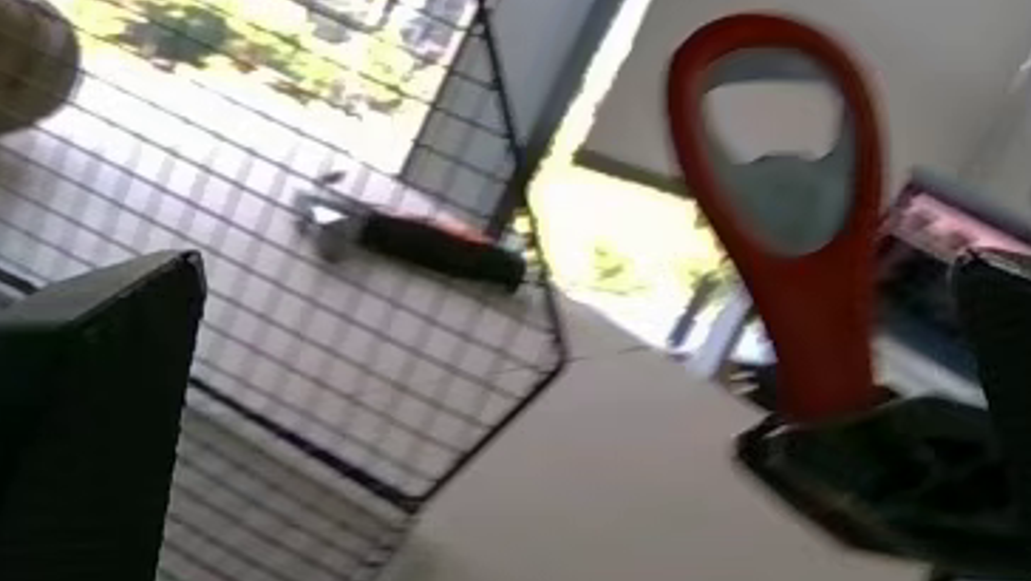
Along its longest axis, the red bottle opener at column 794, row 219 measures 2.7 inches.
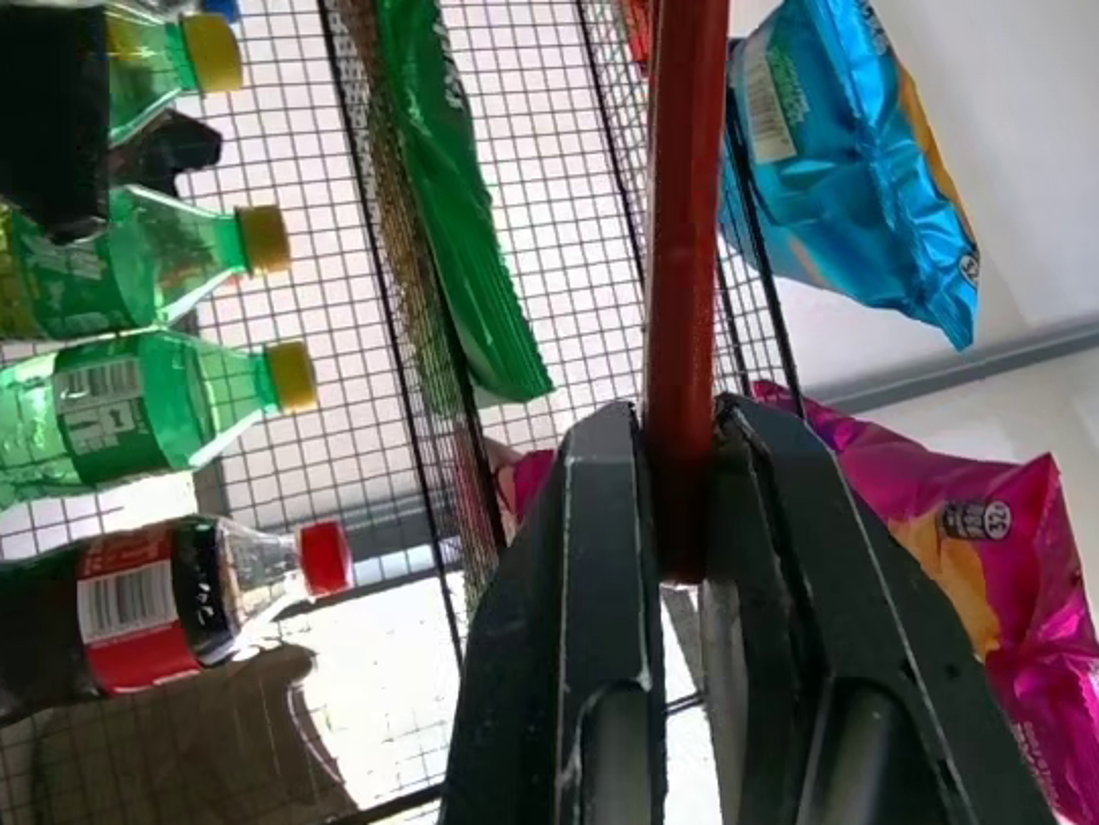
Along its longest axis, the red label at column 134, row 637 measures 2.2 inches.
